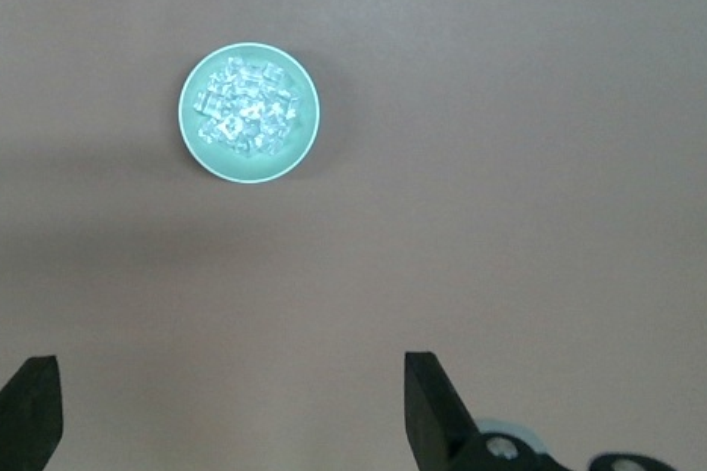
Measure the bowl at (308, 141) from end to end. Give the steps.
Physical size ≈ 13.8 cm
Endpoints: (177, 113), (320, 113)
Apparent size = 320 - 177 = 143 px
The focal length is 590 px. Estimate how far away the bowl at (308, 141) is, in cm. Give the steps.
Distance = focal length * physical size / apparent size = 590 * 13.8 / 143 = 56.9 cm
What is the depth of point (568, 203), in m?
0.633
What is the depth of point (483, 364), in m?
0.661
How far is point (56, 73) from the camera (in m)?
0.603
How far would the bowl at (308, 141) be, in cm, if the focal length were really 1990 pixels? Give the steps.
Distance = focal length * physical size / apparent size = 1990 * 13.8 / 143 = 192.0 cm
